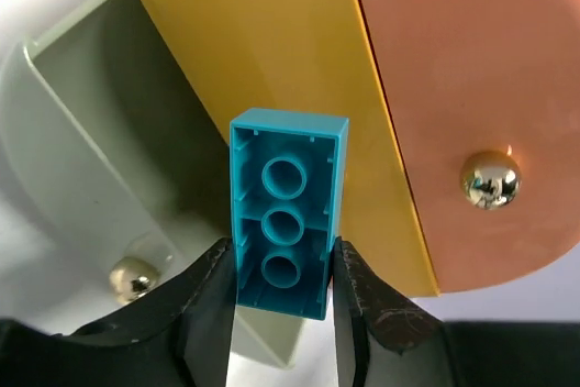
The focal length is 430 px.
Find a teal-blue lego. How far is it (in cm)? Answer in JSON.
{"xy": [288, 155], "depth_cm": 12.3}
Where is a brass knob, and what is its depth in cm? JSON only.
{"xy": [490, 174], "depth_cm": 17.1}
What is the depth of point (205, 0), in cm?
15.4
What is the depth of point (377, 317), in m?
0.081
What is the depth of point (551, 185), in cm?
17.9
